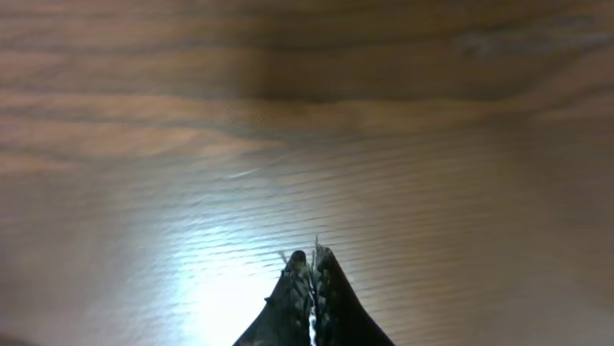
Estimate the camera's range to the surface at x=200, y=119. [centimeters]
15.9
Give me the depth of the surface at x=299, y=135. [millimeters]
166
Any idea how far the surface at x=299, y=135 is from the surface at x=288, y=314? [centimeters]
11.4
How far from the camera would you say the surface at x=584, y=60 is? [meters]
0.181
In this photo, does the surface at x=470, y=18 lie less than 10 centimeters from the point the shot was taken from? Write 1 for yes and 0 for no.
0
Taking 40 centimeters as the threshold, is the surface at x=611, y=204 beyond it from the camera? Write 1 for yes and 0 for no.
0
